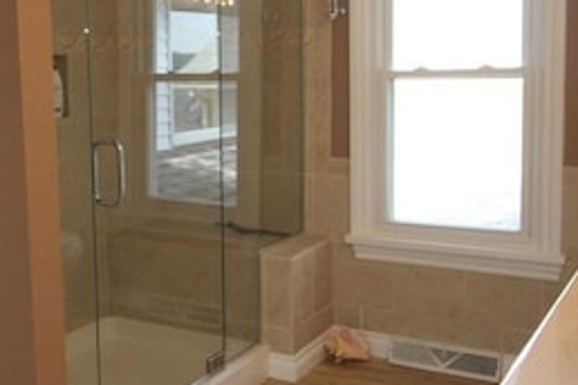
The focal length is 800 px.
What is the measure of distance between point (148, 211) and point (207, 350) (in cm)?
68

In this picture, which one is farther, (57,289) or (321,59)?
(321,59)

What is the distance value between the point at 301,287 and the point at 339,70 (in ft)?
3.51

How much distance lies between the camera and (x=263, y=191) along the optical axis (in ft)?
13.4

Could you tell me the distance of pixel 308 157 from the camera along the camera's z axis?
13.7 feet

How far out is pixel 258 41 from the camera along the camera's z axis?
3.94 m

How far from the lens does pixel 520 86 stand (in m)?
3.77

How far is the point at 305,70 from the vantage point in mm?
4102

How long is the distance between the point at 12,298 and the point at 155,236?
61.8 inches

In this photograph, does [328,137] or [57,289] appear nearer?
[57,289]

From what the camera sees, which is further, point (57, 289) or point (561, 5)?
point (561, 5)

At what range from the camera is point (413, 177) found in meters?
4.05

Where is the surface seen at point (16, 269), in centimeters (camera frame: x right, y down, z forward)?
(-77, 22, 220)

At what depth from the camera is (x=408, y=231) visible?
4033 mm

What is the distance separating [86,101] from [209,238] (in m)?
1.11

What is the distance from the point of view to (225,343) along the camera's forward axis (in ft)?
12.2

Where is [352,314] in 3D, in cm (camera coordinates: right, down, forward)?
(30, 60, 419)

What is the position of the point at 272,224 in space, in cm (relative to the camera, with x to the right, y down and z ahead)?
(-10, 16, 413)

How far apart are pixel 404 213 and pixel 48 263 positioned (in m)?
2.20

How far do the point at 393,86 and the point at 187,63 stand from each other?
1.00 meters

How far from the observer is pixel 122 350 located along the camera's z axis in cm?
344
